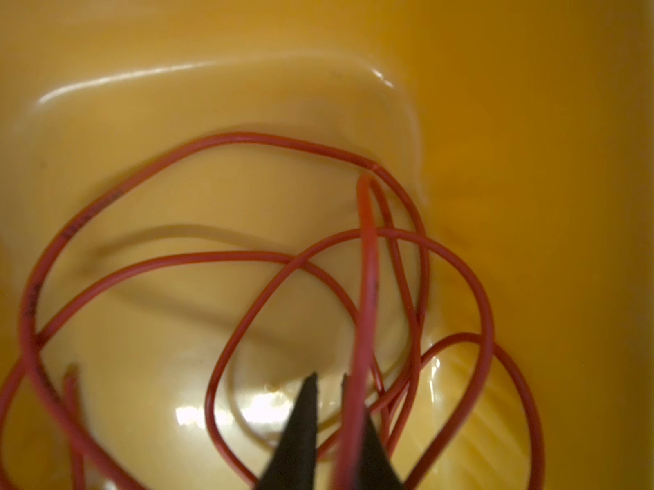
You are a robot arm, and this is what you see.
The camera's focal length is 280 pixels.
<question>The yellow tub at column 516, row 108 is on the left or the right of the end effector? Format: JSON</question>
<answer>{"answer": "right"}</answer>
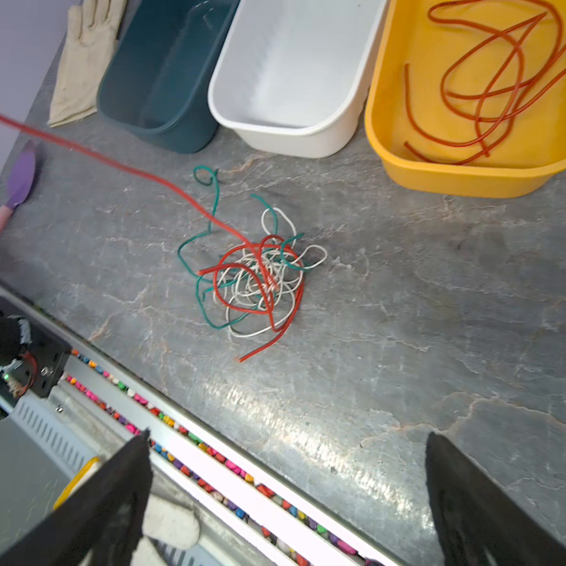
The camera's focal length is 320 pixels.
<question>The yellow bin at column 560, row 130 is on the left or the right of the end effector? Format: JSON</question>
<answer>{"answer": "right"}</answer>
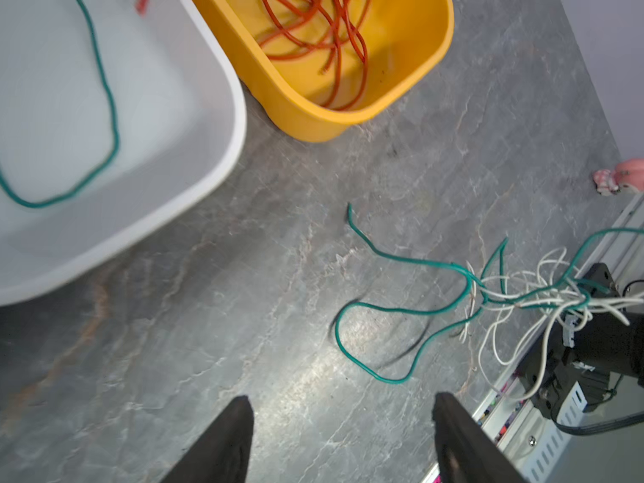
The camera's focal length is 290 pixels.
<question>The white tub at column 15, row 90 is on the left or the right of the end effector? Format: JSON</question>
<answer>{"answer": "left"}</answer>
